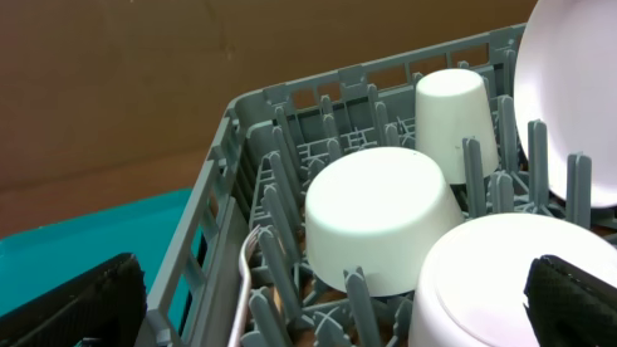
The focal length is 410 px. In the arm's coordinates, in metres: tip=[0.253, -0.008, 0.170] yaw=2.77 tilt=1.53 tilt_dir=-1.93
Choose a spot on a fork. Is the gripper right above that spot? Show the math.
Fork: at (245, 278)
Spot straight below the gripper: below the picture
Gap right in the picture ≈ -0.107 m
Gap up in the picture ≈ 0.158 m
Picture right, in the arm's axes = (cos(yaw), sin(yaw)) = (cos(2.77), sin(2.77)) = (-0.932, 0.363)
Picture up, in the arm's axes = (-sin(yaw), cos(yaw)) = (-0.363, -0.932)
Move = gap right · picture right + gap up · picture up = -0.107 · (-0.932, 0.363) + 0.158 · (-0.363, -0.932) = (0.042, -0.186) m
Goal = tip + move = (0.253, -0.008) + (0.042, -0.186) = (0.295, -0.194) m
Length of the move = √(0.042² + (-0.186)²) = 0.191 m
Lined up (within 0.02 m)? 0.191 ≥ 0.02, so no
